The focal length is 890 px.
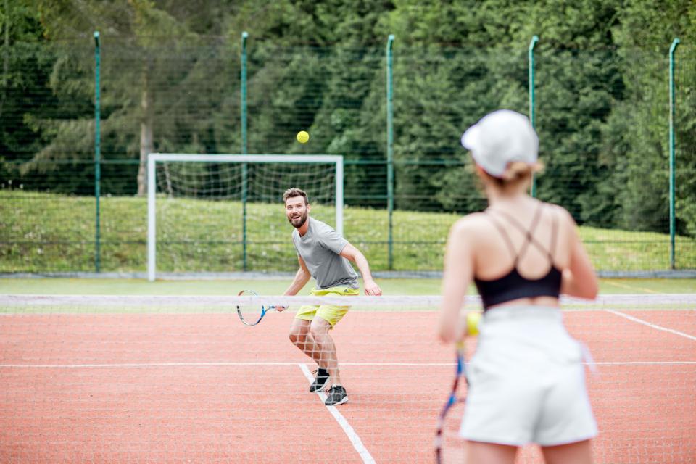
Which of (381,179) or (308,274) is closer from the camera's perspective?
(308,274)

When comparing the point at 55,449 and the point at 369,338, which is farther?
the point at 369,338

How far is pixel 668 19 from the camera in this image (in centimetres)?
2584

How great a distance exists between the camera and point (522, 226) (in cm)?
272

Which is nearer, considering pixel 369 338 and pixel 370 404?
pixel 370 404

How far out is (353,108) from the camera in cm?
2741

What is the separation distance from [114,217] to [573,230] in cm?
2012

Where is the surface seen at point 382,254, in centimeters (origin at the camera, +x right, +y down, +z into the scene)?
(73, 47, 1866)

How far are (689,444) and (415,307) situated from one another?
765 cm

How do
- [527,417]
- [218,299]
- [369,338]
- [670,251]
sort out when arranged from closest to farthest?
[527,417], [218,299], [369,338], [670,251]

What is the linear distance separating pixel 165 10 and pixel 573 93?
63.0ft

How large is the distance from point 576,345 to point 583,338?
8.10 m

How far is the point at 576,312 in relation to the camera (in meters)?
12.9

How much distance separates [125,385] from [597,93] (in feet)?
60.6

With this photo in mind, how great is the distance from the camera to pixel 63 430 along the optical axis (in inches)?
249

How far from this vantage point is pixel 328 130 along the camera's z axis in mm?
27594

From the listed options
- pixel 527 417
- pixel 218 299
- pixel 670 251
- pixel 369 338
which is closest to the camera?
pixel 527 417

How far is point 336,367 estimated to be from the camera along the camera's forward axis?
283 inches

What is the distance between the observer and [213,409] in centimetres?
698

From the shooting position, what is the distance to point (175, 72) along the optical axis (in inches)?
1005

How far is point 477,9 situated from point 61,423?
3301 centimetres

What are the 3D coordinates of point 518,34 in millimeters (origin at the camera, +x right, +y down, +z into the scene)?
(6489, -7541, 33781)

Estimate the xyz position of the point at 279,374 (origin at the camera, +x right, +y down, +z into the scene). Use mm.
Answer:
(-648, 1348, 8375)
